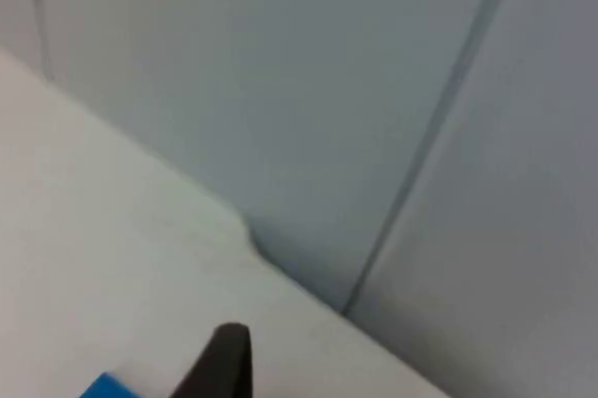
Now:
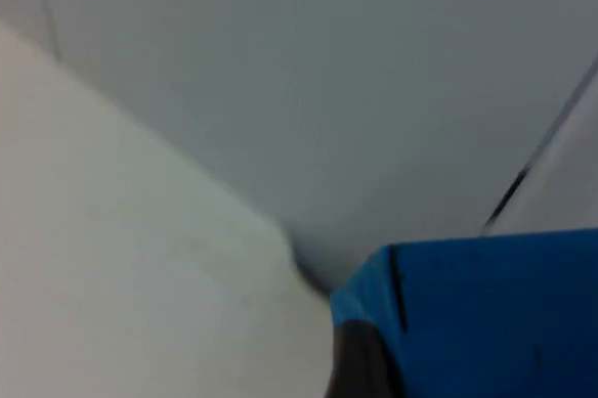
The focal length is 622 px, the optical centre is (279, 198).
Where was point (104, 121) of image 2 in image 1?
[108, 101]
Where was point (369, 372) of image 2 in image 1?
on the gripper
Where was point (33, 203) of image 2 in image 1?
[44, 161]
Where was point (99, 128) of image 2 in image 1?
[103, 106]
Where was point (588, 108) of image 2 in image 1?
[487, 91]
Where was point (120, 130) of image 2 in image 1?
[121, 109]
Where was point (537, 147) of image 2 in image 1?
[454, 123]
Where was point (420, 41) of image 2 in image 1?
[375, 39]
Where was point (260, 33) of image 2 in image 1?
[254, 29]
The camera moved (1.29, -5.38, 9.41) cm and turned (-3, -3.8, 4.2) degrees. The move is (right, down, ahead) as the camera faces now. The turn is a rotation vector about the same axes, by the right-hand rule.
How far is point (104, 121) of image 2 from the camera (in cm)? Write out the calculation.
Match in image 1: (108, 101)
Lens distortion: small
Corrected for the turn = (108, 101) rotated by (3, 3.8, -4.2) degrees = (143, 80)
Shift in y = 80 − 121 = -41 px
Pixels from centre = 80 − 198 = -118 px
Depth = (focal length × move down − pixels from centre × move ahead) / shift = (622 × (-5.38) − (-118) × 9.41) / (-41) = (-3346.36 − (-1110.38)) / (-41) = -2235.98 / (-41) = 54.5 cm
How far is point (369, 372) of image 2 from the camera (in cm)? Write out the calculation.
Match in image 1: it moves with the camera, so can't triangulate
Estimated depth ≈ 9.1 cm
